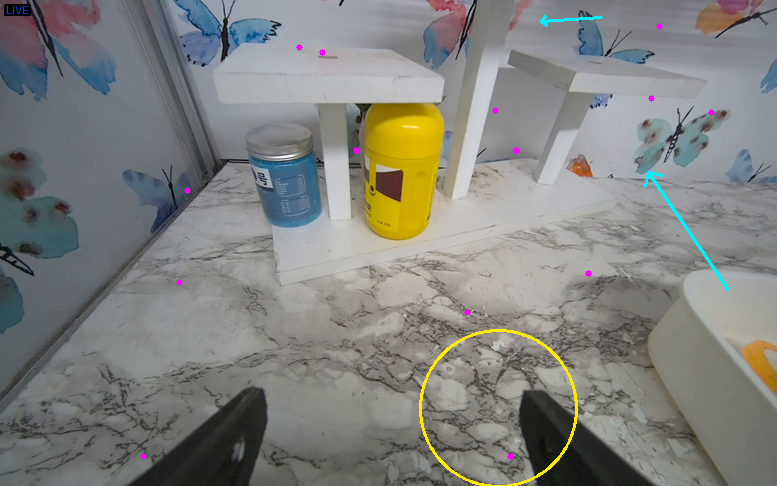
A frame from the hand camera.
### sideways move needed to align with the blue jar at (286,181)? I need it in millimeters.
left 101

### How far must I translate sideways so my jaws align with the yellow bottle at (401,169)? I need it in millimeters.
right 8

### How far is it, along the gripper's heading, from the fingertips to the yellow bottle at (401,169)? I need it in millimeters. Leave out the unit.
177

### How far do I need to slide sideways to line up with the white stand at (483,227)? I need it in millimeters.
right 106

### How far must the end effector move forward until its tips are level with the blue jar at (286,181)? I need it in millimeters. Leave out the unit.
196

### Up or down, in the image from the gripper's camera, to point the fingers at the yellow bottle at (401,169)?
up

